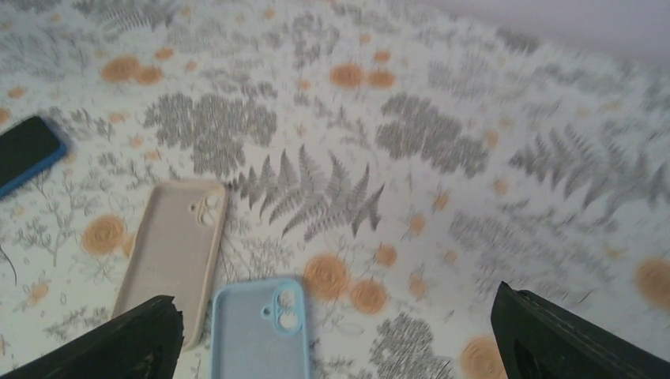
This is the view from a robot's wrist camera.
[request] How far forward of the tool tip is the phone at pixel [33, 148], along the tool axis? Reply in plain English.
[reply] Looking down the gripper's axis, the fingertips are behind the phone at pixel [33, 148] by 260mm.
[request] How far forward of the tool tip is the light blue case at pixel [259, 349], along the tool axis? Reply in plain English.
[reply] Looking down the gripper's axis, the fingertips are behind the light blue case at pixel [259, 349] by 119mm.
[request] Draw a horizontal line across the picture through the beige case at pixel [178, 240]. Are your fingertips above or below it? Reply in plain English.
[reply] In the picture, the fingertips are below the beige case at pixel [178, 240].
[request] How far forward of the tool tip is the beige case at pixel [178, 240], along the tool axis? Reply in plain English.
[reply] Looking down the gripper's axis, the fingertips are behind the beige case at pixel [178, 240] by 190mm.
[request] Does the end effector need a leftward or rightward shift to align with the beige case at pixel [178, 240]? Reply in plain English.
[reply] The beige case at pixel [178, 240] lies to the gripper's left.
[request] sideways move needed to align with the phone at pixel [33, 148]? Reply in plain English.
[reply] The side offset from the fingertips to the phone at pixel [33, 148] works out to 329mm left.
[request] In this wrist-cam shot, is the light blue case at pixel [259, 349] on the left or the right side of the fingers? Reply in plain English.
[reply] With respect to the fingers, the light blue case at pixel [259, 349] is located on the left.
